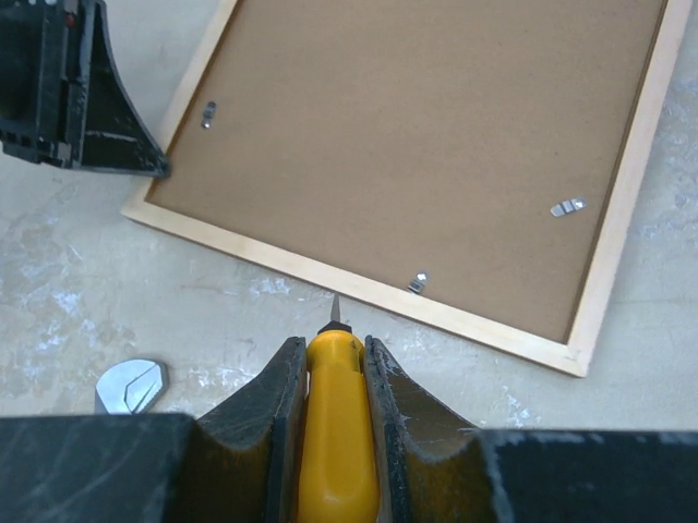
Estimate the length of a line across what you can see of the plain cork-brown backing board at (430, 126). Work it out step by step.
True size ≈ 34.2 cm
Endpoints: (194, 56), (638, 189)
Size in pixels = √((638 − 194)² + (189 − 56)²) = 463 px
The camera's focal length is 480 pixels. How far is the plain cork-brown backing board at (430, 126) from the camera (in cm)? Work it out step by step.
Distance from the camera = focal length × true size / size in pixels = 480 × 34.2 / 463 = 35.5 cm
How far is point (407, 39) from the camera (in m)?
0.354
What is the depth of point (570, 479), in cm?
3.2
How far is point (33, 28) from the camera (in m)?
0.253
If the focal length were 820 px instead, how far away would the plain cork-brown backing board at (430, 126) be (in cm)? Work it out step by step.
Distance from the camera = focal length × true size / size in pixels = 820 × 34.2 / 463 = 60.6 cm
